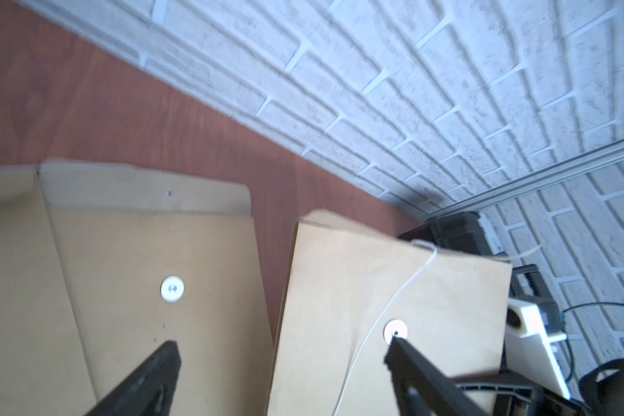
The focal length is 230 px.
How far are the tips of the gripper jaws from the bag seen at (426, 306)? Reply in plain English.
The bag seen at (426, 306) sits 6.8 in from the gripper's fingertips.
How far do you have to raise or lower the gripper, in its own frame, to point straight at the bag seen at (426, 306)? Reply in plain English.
The up/down move of the end effector in its own frame that lines it up with the bag seen at (426, 306) is 3.0 in down.
